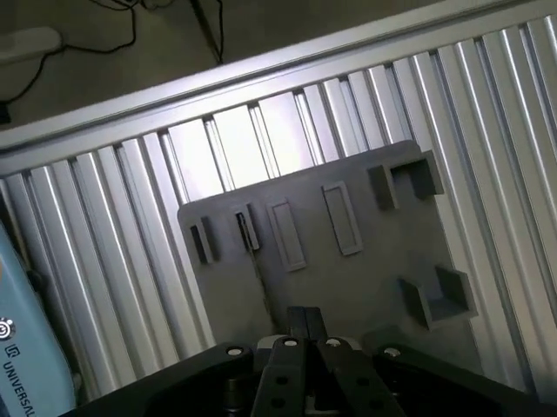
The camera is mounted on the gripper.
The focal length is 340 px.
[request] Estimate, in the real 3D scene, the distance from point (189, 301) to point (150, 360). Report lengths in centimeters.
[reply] Looks like 6.0 cm.
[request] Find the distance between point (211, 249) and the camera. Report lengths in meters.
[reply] 0.259 m, roughly.
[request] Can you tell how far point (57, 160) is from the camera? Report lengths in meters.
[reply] Looks like 0.287 m.
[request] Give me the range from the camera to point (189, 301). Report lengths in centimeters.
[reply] It's 28.7 cm away.
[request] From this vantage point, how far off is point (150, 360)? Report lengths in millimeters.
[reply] About 286 mm.
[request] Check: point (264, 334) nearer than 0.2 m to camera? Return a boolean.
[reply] false
